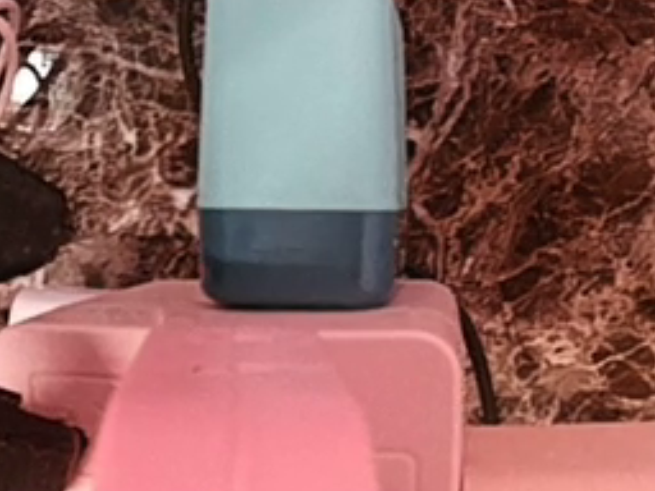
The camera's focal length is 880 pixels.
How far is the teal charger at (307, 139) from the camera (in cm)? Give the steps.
Physical size ≈ 2.7 cm
Edge pixels: (200, 139), (405, 139)
Size in the image = 405 - 200 = 205 px
Distance from the camera = focal length × physical size / size in the image = 880 × 2.7 / 205 = 11.6 cm
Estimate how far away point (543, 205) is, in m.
0.201
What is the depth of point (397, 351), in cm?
9.6
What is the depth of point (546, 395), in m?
0.199
